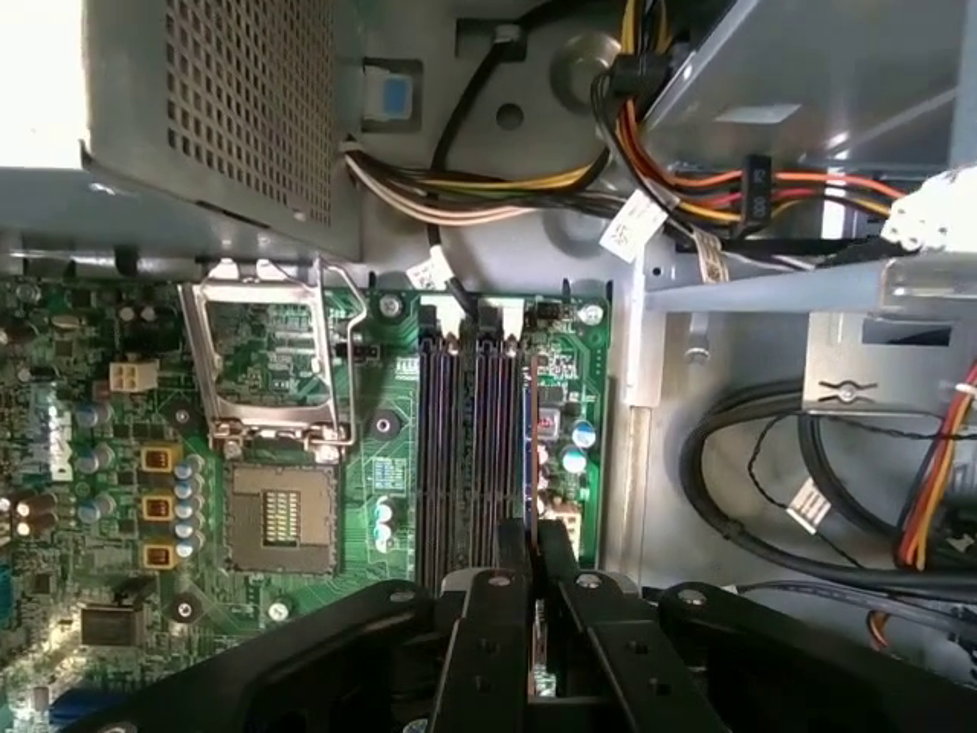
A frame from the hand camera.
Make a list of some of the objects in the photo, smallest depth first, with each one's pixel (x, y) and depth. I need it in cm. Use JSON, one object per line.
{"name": "black cable", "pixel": [600, 109], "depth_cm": 16.1}
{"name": "black cable", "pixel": [648, 29], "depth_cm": 17.5}
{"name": "metal drive bracket", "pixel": [846, 374], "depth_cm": 17.5}
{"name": "multicolored wire bundle", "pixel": [913, 547], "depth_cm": 18.6}
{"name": "black cable", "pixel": [944, 585], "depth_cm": 20.0}
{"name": "black cable", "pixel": [809, 434], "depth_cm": 20.5}
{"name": "white plastic connector", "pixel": [128, 377], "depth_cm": 21.0}
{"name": "multicolored wire bundle", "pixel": [437, 196], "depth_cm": 21.0}
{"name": "white plastic connector", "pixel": [568, 513], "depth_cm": 21.4}
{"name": "metal drive bracket", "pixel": [318, 429], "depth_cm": 21.7}
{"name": "black cable", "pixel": [945, 622], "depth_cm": 22.5}
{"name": "black cable", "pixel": [748, 394], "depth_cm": 22.6}
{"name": "green computer motherboard", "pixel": [138, 548], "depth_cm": 22.7}
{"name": "white plastic connector", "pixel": [809, 506], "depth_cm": 23.2}

